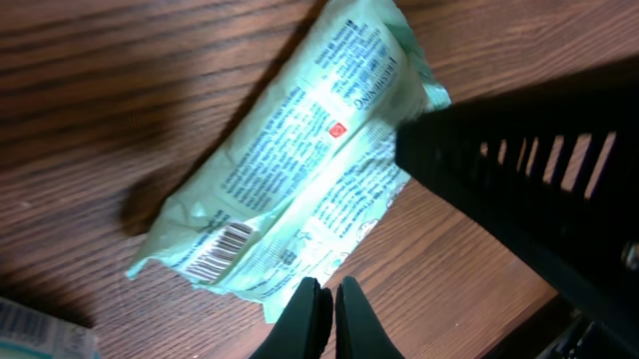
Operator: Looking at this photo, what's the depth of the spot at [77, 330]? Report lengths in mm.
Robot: 110 mm
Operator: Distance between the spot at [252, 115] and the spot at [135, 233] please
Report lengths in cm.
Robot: 6.0 cm
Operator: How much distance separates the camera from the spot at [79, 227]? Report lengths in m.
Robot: 0.106 m
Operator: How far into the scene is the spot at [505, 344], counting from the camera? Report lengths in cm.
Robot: 32.3 cm
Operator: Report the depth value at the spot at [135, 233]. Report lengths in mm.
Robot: 116 mm
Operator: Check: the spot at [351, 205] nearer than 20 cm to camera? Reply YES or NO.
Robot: YES
